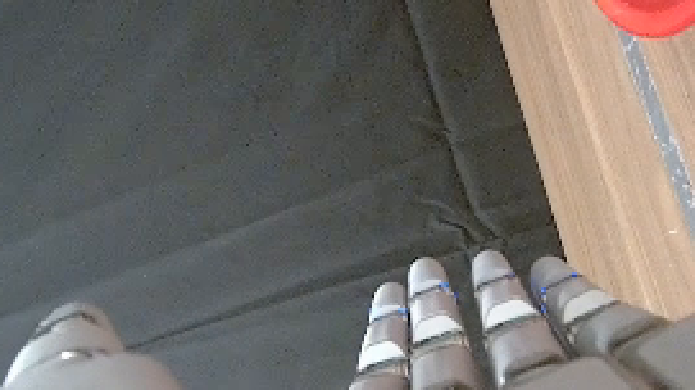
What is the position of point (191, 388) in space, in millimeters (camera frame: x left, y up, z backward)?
(164, -189, -588)

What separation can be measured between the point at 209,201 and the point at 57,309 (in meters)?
0.208

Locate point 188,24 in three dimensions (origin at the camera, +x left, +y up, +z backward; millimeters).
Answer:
(201, 196, -752)

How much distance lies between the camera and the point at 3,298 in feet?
2.212

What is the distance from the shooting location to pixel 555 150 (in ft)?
1.689

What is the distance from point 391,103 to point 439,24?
105 millimetres

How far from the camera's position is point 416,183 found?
24.04 inches

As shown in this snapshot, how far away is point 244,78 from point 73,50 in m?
0.255

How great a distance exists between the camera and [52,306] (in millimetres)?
656

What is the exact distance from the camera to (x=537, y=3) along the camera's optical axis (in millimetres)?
481

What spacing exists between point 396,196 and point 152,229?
28.4 centimetres

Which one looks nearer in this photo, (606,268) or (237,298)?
(606,268)

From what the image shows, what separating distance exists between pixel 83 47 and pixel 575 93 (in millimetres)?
633

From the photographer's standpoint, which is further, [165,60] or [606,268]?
[165,60]

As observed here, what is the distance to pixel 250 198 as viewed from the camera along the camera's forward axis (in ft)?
2.125

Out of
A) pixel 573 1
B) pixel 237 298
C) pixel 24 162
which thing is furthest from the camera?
pixel 24 162

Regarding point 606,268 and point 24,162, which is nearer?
point 606,268

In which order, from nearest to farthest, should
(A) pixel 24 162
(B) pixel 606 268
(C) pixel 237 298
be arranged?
(B) pixel 606 268 < (C) pixel 237 298 < (A) pixel 24 162

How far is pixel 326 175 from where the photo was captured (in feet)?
2.089

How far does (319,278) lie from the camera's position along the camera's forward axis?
0.598 m

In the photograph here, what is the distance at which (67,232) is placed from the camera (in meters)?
0.687

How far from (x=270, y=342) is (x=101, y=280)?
0.716 feet

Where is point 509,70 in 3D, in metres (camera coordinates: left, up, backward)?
(-0.177, 0.122, -0.634)
